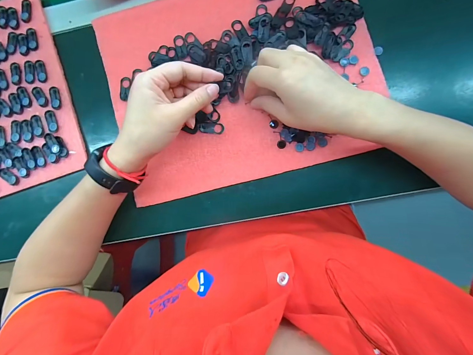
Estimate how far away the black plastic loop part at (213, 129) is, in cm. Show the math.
Edges: (200, 127), (224, 129)
Physical span: about 3.1 cm
Span in the image = sqrt((224 - 200)^2 + (129 - 127)^2) = 24 px
Focal length: about 240 px
Depth = focal length * physical span / span in the image = 240 * 3.1 / 24 = 31.0 cm
